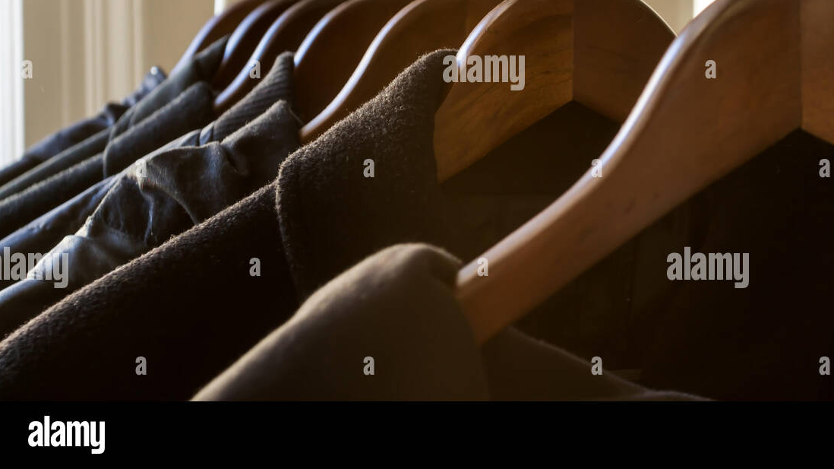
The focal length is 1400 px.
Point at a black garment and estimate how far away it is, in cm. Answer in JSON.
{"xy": [405, 347], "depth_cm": 49.0}
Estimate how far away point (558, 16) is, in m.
0.661
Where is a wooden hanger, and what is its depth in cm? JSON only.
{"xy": [708, 124], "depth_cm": 54.7}
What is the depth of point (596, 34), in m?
0.668
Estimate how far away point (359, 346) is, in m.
0.485
